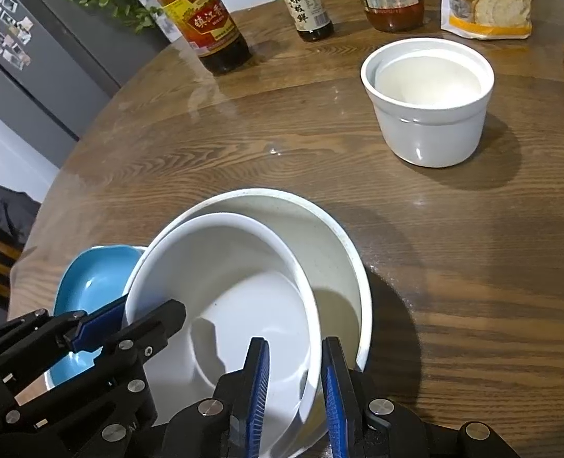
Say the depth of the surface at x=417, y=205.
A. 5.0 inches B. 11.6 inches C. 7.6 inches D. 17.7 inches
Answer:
C. 7.6 inches
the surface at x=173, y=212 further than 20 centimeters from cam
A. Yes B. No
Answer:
A. Yes
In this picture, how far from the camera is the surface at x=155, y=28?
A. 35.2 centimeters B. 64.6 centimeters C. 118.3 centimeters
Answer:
C. 118.3 centimeters
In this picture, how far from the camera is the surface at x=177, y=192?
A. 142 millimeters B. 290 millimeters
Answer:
B. 290 millimeters
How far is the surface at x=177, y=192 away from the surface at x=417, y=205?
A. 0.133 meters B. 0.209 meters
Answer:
B. 0.209 meters
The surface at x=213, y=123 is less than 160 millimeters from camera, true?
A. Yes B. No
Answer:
B. No
